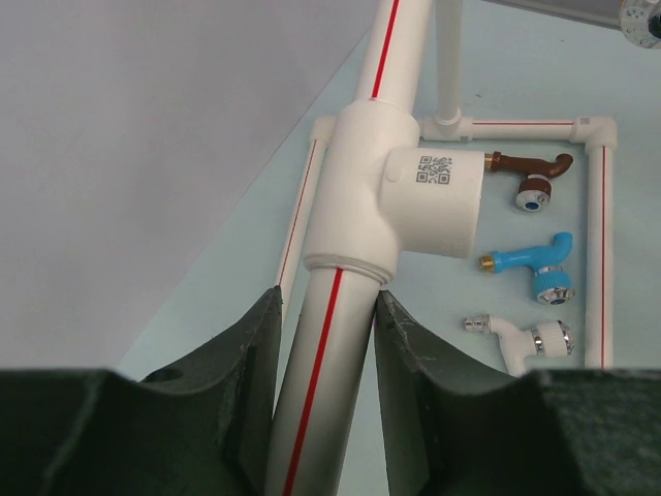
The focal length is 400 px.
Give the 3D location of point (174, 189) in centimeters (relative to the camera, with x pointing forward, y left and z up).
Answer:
(53.5, 21.3, 8.2)

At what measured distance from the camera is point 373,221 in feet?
0.449

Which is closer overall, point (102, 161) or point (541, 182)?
point (102, 161)

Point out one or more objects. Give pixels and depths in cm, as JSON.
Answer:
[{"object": "T-socket", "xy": [409, 196], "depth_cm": 13.3}, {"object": "white faucet", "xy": [527, 339], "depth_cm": 43.7}, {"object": "rail pipe", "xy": [315, 394], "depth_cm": 12.6}]

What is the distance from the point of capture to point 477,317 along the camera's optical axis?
1.542 feet

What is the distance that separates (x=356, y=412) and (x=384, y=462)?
0.062 metres

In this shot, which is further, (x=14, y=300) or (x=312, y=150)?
(x=312, y=150)

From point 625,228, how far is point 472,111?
25.2 centimetres

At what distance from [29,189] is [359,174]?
407mm

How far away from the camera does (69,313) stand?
0.501 meters

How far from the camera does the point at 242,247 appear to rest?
23.91 inches

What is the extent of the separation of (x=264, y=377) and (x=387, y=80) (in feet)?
0.391

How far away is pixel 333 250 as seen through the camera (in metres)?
0.136

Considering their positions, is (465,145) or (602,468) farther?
(465,145)

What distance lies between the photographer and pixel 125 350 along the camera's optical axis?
0.602 meters

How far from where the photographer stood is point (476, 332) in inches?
18.70

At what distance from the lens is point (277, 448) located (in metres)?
0.123

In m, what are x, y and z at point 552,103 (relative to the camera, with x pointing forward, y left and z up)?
(0.548, -0.299, 0.202)
